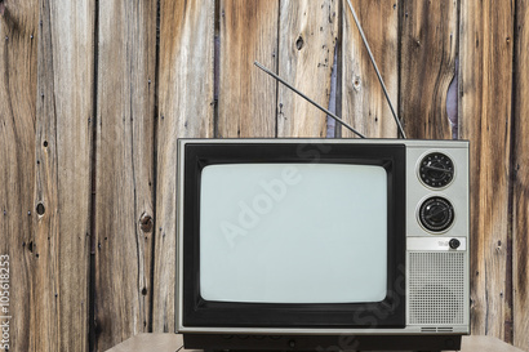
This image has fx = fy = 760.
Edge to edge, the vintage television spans 0.445 meters.
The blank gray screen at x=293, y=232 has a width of 0.286 meters.
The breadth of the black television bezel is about 0.336 meters.
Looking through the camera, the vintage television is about 1.170 meters away.
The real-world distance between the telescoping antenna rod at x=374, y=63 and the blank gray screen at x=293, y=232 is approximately 0.356 meters.
